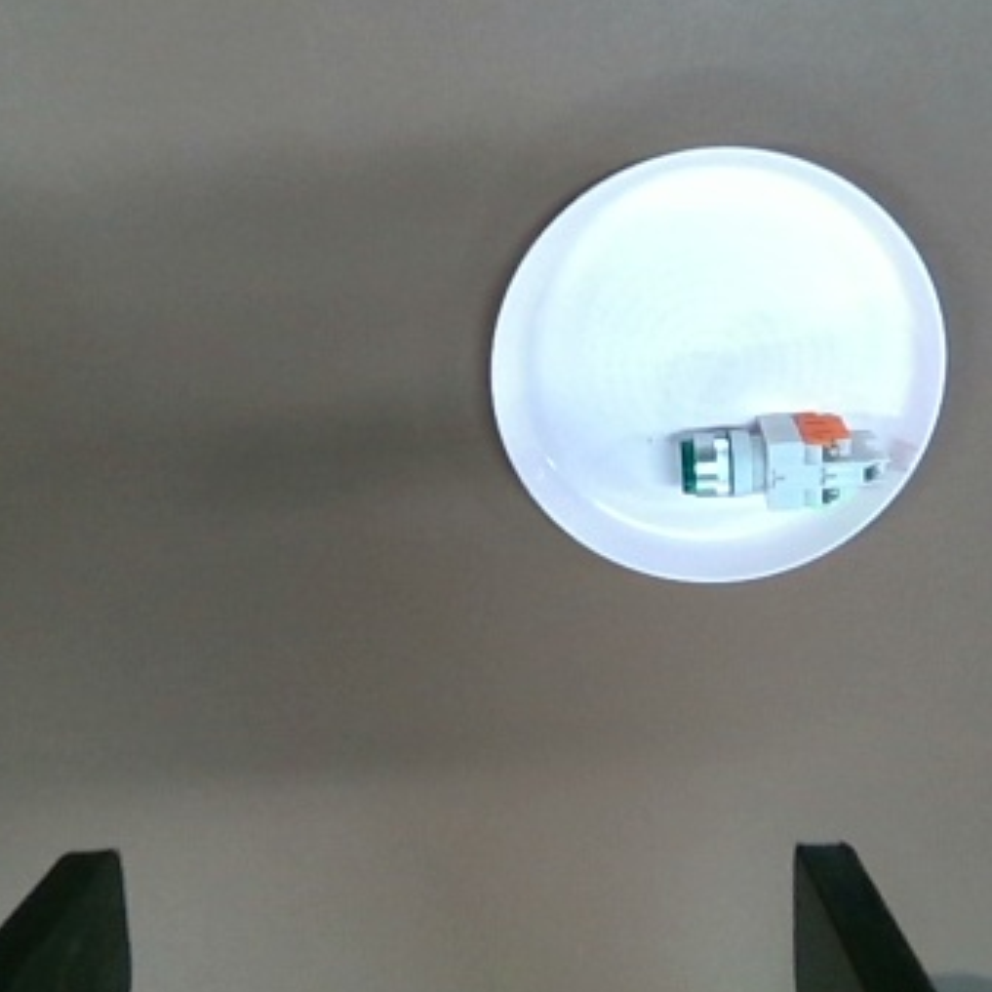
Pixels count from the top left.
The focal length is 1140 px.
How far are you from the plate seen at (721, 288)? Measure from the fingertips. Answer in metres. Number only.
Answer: 0.334
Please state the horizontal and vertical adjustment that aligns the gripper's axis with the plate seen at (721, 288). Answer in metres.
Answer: right by 0.089 / up by 0.092
